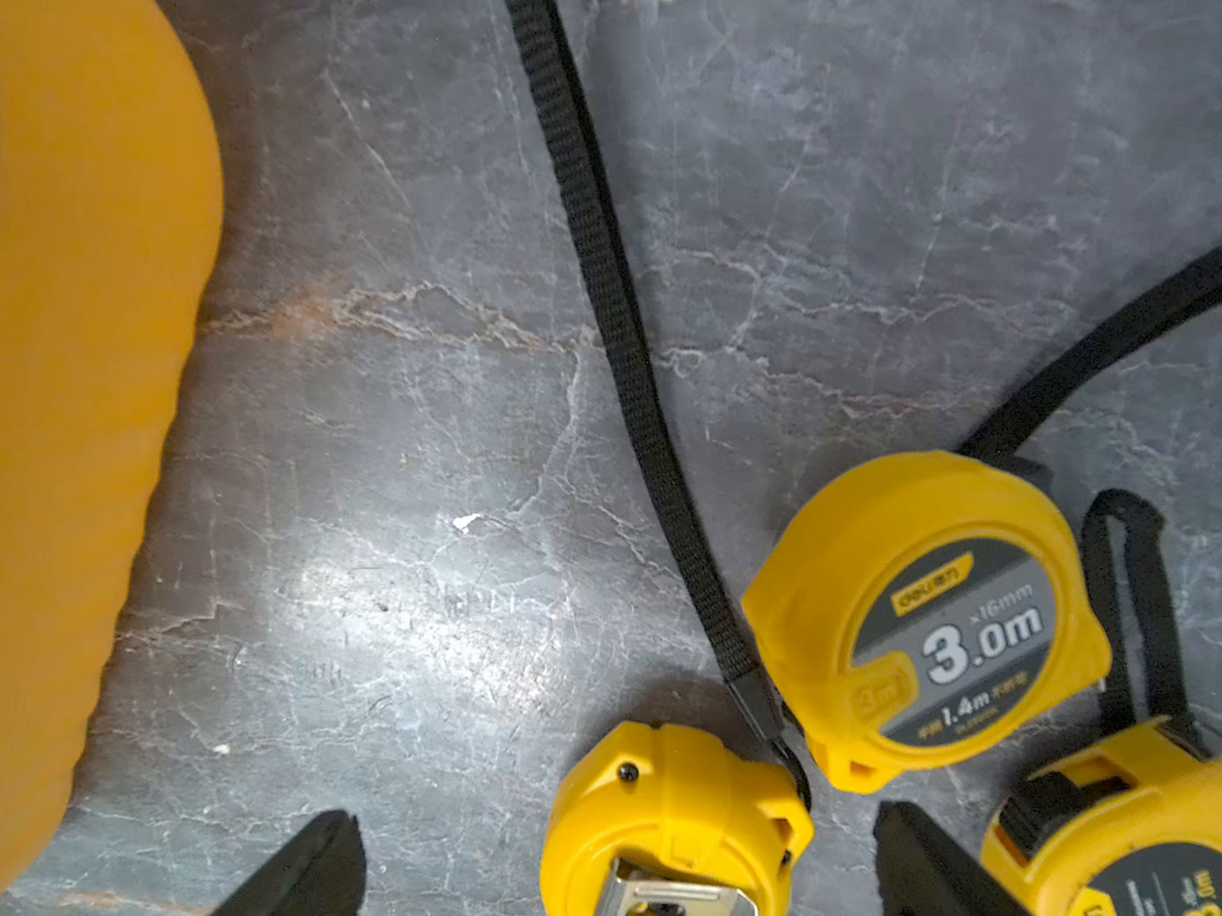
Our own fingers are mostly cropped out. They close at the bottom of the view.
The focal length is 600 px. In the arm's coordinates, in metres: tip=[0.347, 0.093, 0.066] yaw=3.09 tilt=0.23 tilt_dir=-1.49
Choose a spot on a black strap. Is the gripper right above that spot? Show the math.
Black strap: pixel (621, 295)
Going straight down, the gripper lands at: (623, 673)
Offset right in the image ≈ -0.001 m
Offset up in the image ≈ 0.084 m
Image right, in the arm's axes = (cos(yaw), sin(yaw)) = (cos(3.09), sin(3.09)) = (-0.999, 0.052)
Image up, in the arm's axes = (-sin(yaw), cos(yaw)) = (-0.052, -0.999)
Move = offset right × image right + offset up × image up = -0.001 × (-0.999, 0.052) + 0.084 × (-0.052, -0.999) = (-0.003, -0.084) m
Goal = tip + move = (0.347, 0.093) + (-0.003, -0.084) = (0.344, 0.009) m
Length of the move = √((-0.003)² + (-0.084)²) = 0.084 m
Lined up (within 0.02 m)? 0.084 ≥ 0.02, so no
